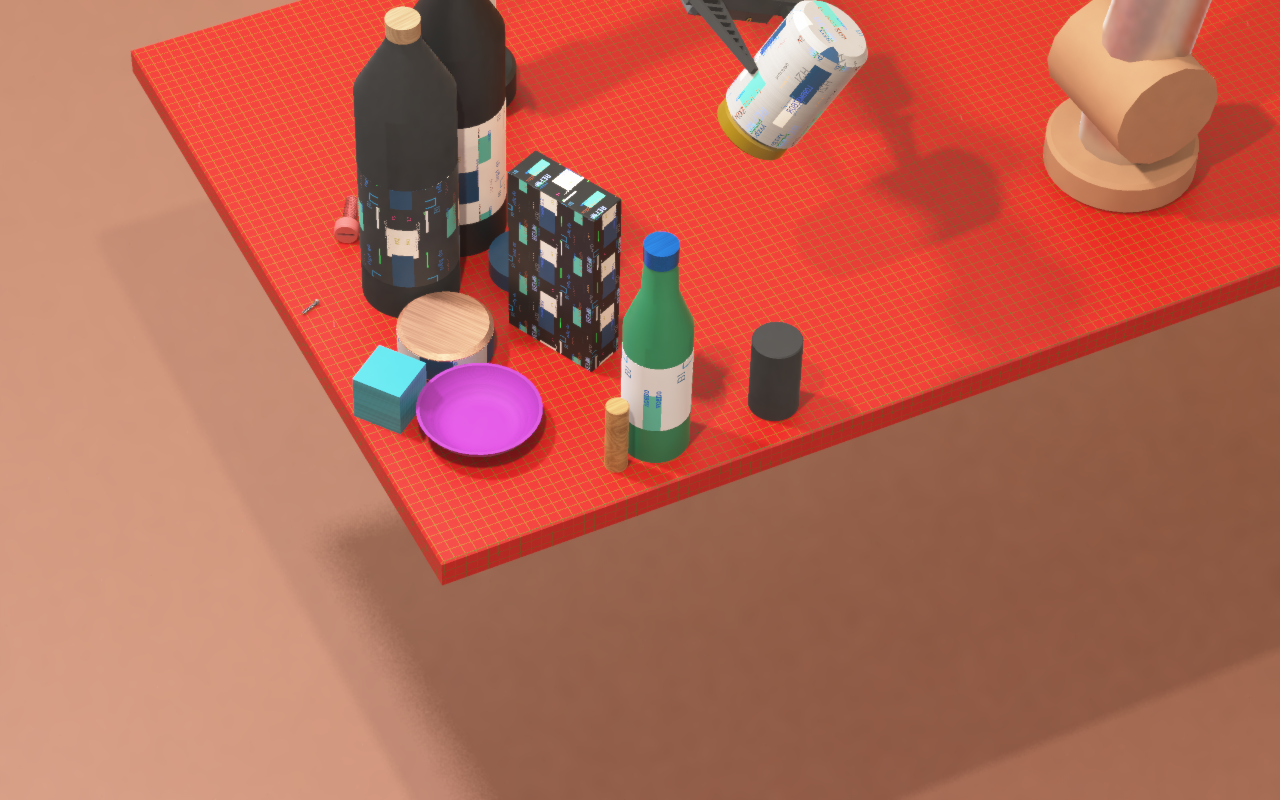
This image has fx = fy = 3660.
Depth reading at the bottle near [406, 169]?
Options: 2.02 metres | 3.11 metres
=> 3.11 metres
Depth reading at the surface at [1102, 444]?
Options: 4.27 metres | 1.14 metres | 2.20 metres
=> 4.27 metres
Depth reading at the bowl near [479, 409]?
Options: 1.68 metres | 0.89 metres | 3.16 metres
=> 3.16 metres
Depth reading at the cylinder near [616, 434]?
Options: 5.76 metres | 3.09 metres
=> 3.09 metres
